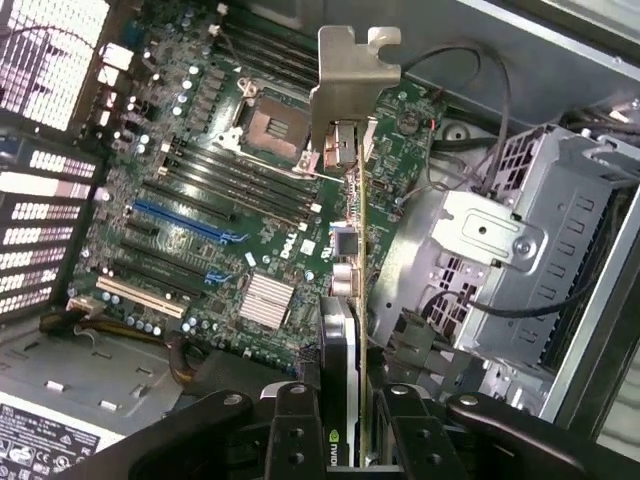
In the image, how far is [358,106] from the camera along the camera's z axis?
12.7cm

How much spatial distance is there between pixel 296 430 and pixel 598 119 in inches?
13.00

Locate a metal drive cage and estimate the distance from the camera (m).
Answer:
(500, 250), 0.309 m

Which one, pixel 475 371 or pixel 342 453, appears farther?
pixel 475 371

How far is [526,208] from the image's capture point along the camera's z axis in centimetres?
31.0

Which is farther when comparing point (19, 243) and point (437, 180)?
point (437, 180)

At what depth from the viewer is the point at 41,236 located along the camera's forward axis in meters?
0.324

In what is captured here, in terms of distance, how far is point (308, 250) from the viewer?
1.258 ft

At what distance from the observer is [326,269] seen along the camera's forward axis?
0.387m

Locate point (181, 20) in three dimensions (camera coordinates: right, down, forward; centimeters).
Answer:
(-12.8, -21.0, 36.4)

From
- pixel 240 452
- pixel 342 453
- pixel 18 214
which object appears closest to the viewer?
pixel 240 452

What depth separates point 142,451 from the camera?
0.078m

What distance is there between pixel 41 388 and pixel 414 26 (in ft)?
1.198

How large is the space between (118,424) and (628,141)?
394 millimetres

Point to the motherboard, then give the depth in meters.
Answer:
[200, 190], 0.376 meters

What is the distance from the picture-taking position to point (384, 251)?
38.8cm

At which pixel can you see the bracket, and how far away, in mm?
(350, 80), 114 mm

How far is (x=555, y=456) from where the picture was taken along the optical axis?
79 millimetres

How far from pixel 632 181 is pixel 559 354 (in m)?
0.141

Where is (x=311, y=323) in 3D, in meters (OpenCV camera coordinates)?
(-0.007, 0.078, 0.389)

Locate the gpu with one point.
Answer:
(345, 255)
